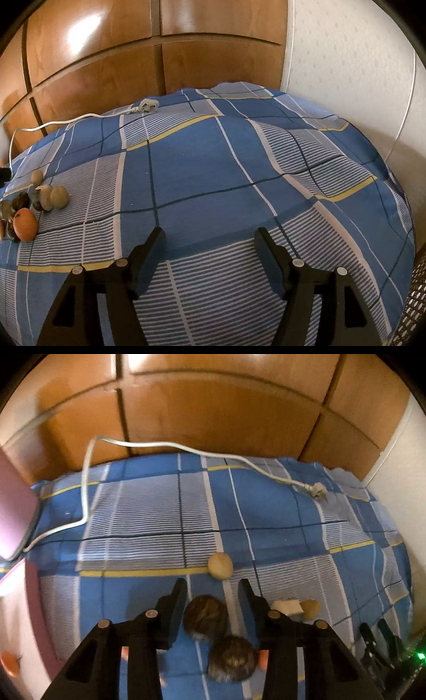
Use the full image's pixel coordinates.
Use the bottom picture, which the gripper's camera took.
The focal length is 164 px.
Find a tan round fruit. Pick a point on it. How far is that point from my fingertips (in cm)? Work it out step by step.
Where the fingertips would meet: pixel (211, 581), depth: about 13.1 cm
Tan round fruit: pixel (220, 566), depth: about 16.1 cm
Ahead = object depth - fingertip depth = 16.1 - 13.1 = 3.0 cm
Right of the fingertips: about 0.9 cm
Down from the fingertips: about -0.8 cm
Straight-line distance = sqrt(ahead^2 + right^2 + down^2) = sqrt(3.0^2 + 0.9^2 + (-0.8)^2) = 3.2 cm
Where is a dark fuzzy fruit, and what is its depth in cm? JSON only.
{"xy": [205, 618], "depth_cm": 13.1}
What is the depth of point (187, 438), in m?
0.259
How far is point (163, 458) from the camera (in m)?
0.246
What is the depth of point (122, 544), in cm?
17.0
